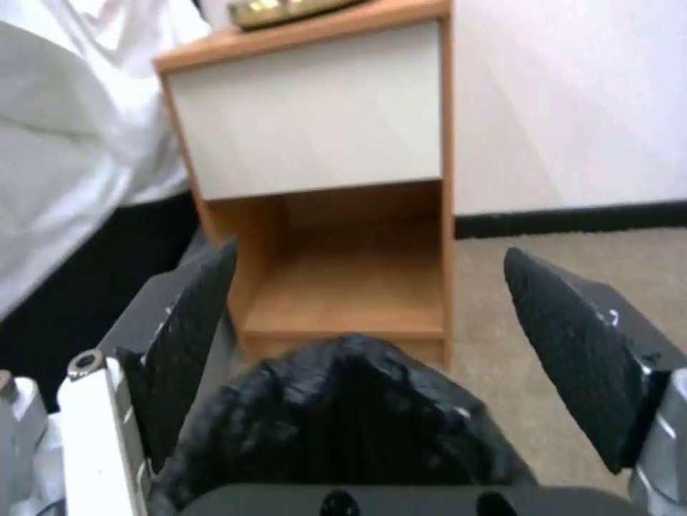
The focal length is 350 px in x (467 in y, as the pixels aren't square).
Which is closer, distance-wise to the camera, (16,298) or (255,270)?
(16,298)

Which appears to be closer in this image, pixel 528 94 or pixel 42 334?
pixel 42 334

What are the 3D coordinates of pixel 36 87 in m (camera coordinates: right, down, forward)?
(-0.256, -0.105, 0.289)

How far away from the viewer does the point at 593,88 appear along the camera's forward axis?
672mm

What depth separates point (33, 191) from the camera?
1.075ft

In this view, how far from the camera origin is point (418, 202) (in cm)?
81.5

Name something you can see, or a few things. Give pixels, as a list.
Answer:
- crinkled black bag (343, 422)

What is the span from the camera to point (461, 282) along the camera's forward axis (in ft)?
2.472

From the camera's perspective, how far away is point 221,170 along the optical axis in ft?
1.663

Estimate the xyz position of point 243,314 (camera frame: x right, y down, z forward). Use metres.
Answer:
(-0.191, 0.082, 0.668)

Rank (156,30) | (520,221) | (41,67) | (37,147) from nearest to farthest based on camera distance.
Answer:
(41,67), (37,147), (156,30), (520,221)

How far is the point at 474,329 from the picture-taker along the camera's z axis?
661 mm

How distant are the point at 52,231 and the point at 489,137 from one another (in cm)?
74.6

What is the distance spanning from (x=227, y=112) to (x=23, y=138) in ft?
0.694

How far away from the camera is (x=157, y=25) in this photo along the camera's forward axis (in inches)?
24.28

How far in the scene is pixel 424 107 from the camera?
42.1 centimetres

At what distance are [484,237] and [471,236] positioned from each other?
0.030m

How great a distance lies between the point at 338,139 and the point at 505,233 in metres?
0.551
